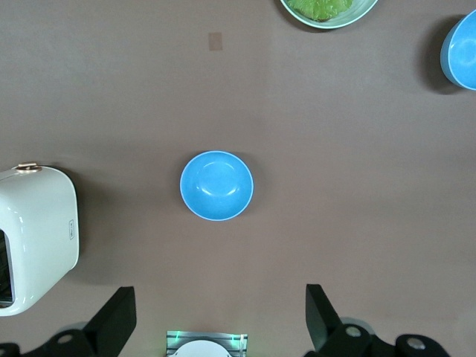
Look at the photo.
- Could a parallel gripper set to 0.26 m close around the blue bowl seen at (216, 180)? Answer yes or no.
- yes
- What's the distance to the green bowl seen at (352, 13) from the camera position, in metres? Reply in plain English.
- It's about 0.493 m away.
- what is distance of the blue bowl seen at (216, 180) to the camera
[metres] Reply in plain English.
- About 0.566 m.
